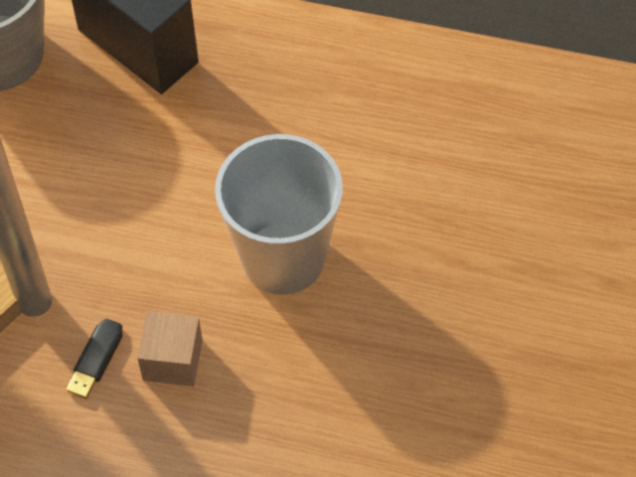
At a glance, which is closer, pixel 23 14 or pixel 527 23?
pixel 23 14

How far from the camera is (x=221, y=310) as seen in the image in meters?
0.97

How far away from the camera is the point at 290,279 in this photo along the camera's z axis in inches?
37.45

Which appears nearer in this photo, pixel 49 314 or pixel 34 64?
pixel 49 314

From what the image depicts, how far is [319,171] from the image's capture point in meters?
0.94

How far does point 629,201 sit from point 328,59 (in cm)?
20.6

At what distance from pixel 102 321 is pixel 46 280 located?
1.55 inches

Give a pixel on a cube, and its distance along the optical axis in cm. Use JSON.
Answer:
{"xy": [170, 348], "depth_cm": 92.4}

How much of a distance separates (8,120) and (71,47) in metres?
0.07

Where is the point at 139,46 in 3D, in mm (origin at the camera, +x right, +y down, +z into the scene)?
(-107, -115, 1012)

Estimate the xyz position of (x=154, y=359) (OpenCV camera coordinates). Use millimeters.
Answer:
(-89, 66, 921)

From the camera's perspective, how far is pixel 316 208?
965 mm

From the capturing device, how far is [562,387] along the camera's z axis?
3.089 ft

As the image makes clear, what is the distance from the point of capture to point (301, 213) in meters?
0.98

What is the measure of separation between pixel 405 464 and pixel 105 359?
0.18 metres

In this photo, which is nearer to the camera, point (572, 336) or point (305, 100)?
point (572, 336)

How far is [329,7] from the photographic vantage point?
107.4cm

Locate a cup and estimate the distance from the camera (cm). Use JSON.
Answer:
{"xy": [279, 206], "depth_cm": 97.9}

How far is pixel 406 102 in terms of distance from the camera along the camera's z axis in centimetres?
103.7
